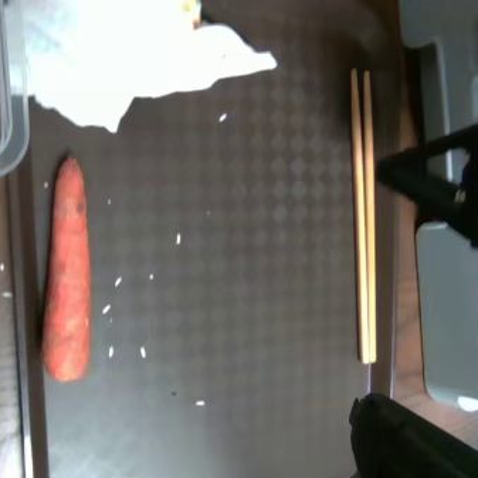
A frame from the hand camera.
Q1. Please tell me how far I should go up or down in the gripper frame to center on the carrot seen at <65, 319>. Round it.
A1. Down: 0.08 meters

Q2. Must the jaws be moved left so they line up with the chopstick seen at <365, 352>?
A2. No

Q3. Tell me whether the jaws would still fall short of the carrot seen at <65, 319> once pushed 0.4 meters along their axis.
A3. No

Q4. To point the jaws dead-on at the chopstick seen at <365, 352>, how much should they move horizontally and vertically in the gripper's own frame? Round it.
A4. Right: 0.16 meters, down: 0.18 meters

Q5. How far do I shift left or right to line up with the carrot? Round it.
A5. Left: 0.07 meters

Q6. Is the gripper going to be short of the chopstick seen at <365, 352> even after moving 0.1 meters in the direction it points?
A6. Yes

